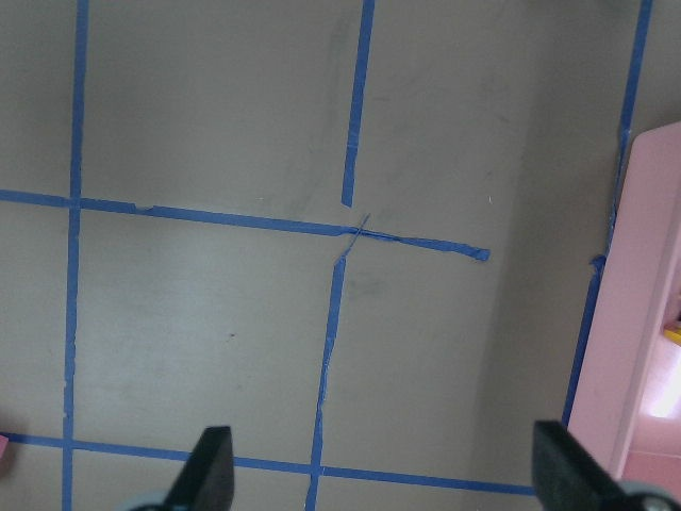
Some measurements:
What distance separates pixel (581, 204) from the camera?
approx. 0.443m
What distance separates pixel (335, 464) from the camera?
approx. 0.484m
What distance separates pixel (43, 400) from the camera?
approx. 0.473m
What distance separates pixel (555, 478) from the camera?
approx. 0.129m
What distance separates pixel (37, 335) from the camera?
approx. 0.463m
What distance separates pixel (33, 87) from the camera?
approx. 0.426m
